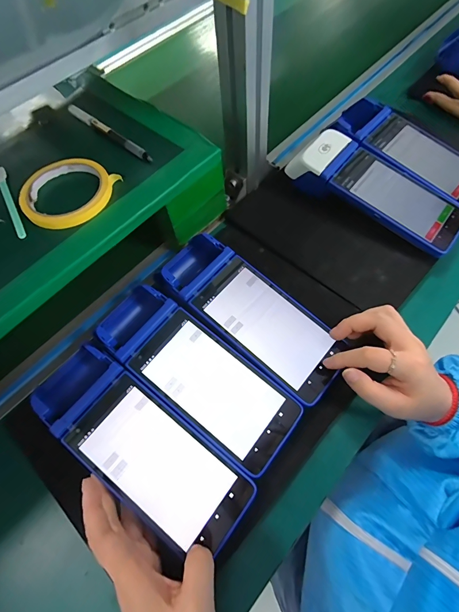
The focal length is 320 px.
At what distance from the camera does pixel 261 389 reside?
12.70 inches

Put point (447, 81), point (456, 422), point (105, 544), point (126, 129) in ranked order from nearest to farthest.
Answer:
point (105, 544), point (456, 422), point (126, 129), point (447, 81)

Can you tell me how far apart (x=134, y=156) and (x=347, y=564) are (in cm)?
46.4

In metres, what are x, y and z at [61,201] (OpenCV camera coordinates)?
(-0.178, -0.111, 0.342)

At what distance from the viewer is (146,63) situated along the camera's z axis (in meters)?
0.762

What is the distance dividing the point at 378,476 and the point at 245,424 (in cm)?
17.1

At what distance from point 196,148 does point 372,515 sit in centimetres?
41.8

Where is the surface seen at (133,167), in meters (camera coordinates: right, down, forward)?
(-0.108, -0.156, 0.362)

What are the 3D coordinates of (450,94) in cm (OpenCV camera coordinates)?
(33.5, -32.1, 48.9)

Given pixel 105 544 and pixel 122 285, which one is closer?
pixel 105 544

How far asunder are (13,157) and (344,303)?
42.6 centimetres

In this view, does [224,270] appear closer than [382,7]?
Yes

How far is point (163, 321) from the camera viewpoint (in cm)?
32.9

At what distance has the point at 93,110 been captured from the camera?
15.93 inches

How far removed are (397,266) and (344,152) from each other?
0.536 ft

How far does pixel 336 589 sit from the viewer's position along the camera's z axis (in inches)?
11.80

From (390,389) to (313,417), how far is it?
7.6 centimetres

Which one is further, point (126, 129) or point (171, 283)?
point (126, 129)

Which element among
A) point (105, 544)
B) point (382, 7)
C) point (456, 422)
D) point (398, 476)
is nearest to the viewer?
point (105, 544)

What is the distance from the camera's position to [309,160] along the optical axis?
1.329ft

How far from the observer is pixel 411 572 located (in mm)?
272

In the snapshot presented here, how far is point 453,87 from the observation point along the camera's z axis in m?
0.479

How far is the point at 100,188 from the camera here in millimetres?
343
